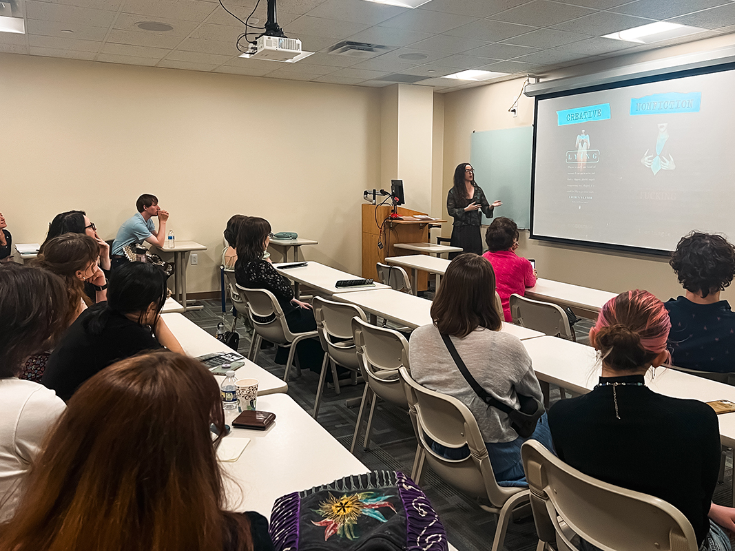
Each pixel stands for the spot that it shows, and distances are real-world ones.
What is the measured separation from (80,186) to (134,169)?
626 mm

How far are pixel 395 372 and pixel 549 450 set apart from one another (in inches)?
49.3

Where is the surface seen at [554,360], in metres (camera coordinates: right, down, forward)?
(0.86, 0.39, 2.66)

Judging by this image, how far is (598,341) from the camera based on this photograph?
5.27 ft

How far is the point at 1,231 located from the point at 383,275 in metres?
3.84

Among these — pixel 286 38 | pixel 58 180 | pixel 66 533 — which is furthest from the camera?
pixel 58 180

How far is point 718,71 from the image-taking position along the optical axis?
509cm

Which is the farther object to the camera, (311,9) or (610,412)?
(311,9)

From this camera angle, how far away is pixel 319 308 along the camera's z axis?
368 cm

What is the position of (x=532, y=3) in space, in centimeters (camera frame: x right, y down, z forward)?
(125, -206, 438)

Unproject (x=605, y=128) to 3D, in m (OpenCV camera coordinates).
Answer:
(2.56, -1.58, 6.21)

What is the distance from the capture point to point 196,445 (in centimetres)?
82

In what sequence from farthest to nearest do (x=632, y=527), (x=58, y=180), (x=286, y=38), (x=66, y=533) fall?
1. (x=58, y=180)
2. (x=286, y=38)
3. (x=632, y=527)
4. (x=66, y=533)

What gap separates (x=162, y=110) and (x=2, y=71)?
1638mm

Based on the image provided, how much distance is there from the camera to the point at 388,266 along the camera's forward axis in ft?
18.3

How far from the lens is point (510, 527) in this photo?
253 cm

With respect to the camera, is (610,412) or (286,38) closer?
(610,412)

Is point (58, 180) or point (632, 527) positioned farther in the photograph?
point (58, 180)

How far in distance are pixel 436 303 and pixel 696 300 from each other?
4.13 ft

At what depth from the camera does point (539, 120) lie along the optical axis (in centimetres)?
707

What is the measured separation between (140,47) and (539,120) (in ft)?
14.9

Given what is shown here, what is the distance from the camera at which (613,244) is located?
6.26 meters

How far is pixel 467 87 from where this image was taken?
8327 millimetres
